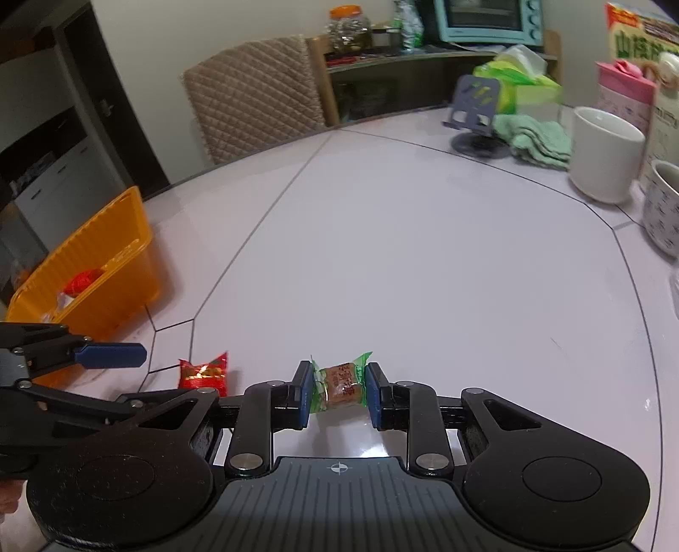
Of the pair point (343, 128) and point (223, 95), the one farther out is point (223, 95).
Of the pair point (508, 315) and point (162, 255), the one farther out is point (162, 255).
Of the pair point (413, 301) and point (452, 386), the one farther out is point (413, 301).
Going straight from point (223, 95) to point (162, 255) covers 0.82 metres.
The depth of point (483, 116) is 0.30 metres.
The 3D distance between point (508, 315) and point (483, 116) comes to 0.26 metres.
